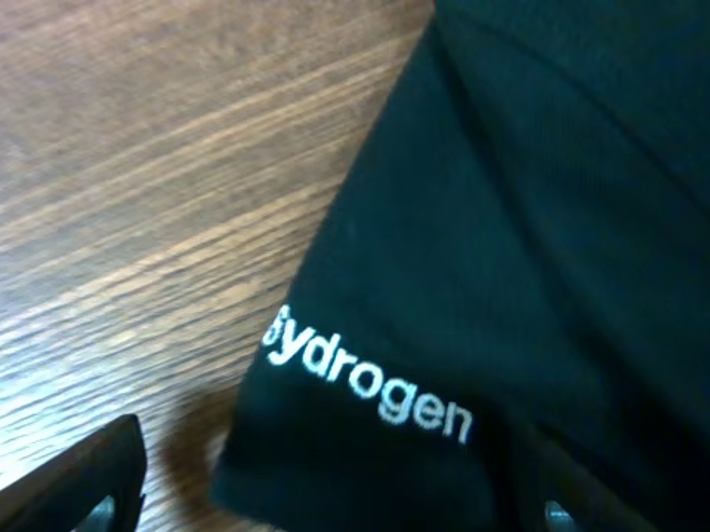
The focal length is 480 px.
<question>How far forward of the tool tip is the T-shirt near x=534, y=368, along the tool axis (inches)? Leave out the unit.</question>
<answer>0.5</answer>
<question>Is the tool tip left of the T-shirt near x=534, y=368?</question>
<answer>yep</answer>
